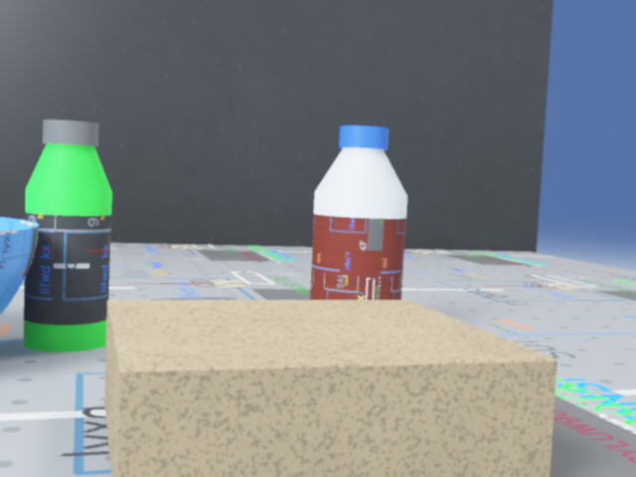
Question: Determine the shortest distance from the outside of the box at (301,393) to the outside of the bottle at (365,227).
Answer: 9 centimetres

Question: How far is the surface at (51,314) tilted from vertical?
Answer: 0 deg

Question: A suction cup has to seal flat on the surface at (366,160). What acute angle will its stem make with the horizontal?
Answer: 31 deg

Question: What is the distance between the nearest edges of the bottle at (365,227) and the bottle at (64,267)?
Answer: 12 centimetres

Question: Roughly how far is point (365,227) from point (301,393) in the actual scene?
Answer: 24 centimetres

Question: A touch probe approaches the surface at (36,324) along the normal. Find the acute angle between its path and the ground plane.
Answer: 1 deg

